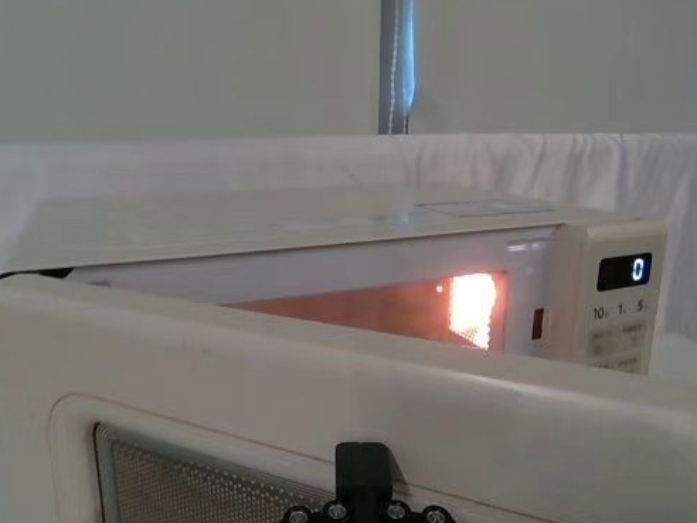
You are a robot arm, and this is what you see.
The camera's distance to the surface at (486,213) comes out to 17 inches.
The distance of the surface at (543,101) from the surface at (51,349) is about 42 inches.
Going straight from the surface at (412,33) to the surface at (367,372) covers 35 inches.
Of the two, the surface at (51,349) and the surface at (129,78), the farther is the surface at (129,78).
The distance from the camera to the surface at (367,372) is 7 inches.
